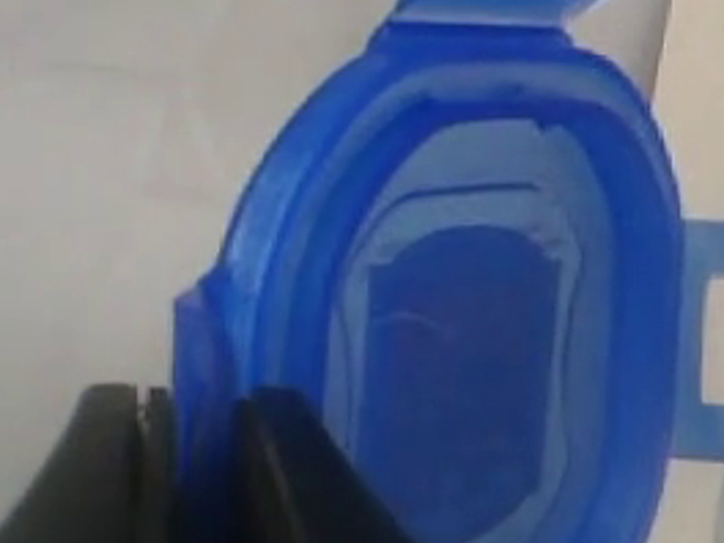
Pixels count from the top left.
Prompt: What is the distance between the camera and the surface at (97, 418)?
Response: I'd say 10.5cm.

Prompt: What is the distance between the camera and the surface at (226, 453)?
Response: I'd say 10.3cm.

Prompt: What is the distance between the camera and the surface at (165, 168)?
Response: I'd say 46.3cm.

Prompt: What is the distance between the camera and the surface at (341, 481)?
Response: I'd say 9.9cm.

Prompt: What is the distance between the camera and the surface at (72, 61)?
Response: I'd say 45.2cm.

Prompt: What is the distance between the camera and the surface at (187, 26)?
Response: I'd say 47.0cm.

